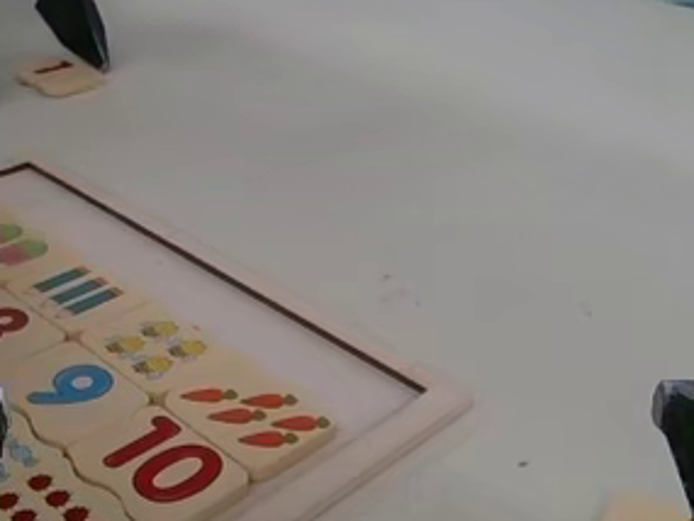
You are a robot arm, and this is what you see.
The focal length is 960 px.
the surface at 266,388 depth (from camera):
24.3 centimetres
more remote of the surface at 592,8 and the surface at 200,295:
the surface at 592,8
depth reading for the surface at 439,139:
40.4 centimetres
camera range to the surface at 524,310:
29.6 centimetres
